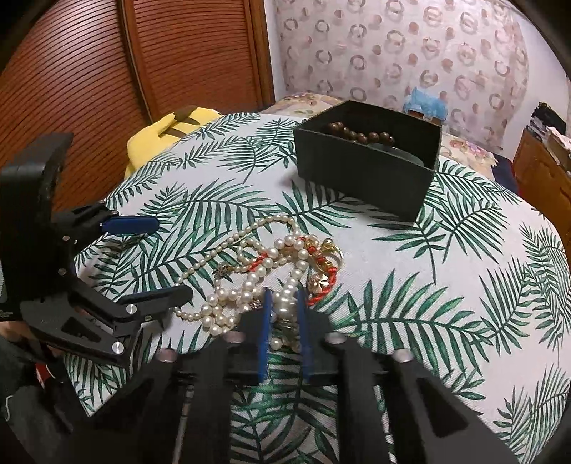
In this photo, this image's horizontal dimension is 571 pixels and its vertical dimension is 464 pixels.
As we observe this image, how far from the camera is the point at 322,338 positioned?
0.260 ft

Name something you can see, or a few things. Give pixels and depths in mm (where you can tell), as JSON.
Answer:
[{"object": "open black box", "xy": [363, 178], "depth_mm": 174}, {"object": "gold-toned charm", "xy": [329, 250], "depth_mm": 159}, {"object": "slatted wooden door", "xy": [89, 89]}]

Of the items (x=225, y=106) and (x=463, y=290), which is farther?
(x=225, y=106)

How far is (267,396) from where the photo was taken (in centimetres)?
10.3

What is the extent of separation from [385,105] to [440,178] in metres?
1.897

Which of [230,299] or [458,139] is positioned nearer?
[230,299]

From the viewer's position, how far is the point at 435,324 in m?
0.116

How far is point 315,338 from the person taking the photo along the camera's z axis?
3.14 inches

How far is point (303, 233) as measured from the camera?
17.7 cm

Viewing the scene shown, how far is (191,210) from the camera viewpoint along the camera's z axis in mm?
211

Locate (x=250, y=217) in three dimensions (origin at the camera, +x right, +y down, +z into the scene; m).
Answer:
(-0.030, -0.021, 0.194)

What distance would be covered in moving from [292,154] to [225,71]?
3.299 feet

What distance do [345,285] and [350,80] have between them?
6.897ft

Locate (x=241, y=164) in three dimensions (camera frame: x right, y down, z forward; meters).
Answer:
(-0.052, -0.094, 0.256)

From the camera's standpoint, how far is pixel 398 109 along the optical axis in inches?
59.12

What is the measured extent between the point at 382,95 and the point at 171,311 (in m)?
2.126

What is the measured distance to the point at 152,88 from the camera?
1.936ft

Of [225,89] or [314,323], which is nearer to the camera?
[314,323]
